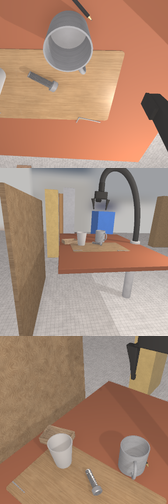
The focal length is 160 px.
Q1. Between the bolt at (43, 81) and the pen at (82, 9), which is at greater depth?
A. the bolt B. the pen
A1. A

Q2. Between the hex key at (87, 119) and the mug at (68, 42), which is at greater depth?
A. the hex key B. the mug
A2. A

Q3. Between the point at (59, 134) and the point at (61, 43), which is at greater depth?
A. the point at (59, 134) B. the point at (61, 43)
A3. A

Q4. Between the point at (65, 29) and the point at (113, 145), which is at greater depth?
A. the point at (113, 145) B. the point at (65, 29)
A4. A

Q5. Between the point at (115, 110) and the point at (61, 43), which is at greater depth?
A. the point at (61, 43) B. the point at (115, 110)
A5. B

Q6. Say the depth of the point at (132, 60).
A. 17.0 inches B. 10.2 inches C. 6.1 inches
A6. A

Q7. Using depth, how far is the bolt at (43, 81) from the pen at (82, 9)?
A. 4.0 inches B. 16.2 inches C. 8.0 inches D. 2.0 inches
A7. C

